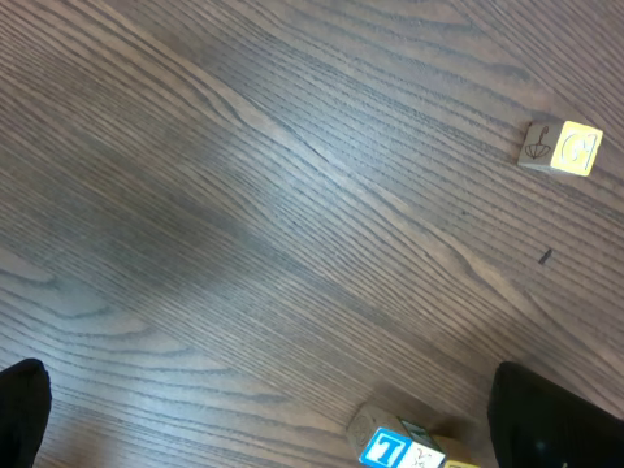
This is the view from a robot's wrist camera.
would 30 cm of forward travel leave the gripper short of the block at 558,151
Answer yes or no.
No
Relative to where the hand is now, is the block at 558,151 left or right? Use a full sentence.
Aligning the TCP with the block at 558,151 requires a shift to the right.
up or down, end-effector frame, gripper line to the block at 558,151, how far
Report lengths in cm. Use a full sentence.
In gripper coordinates, the vertical delta from the gripper's pointing axis to the block at 558,151 is 0.3 cm up.
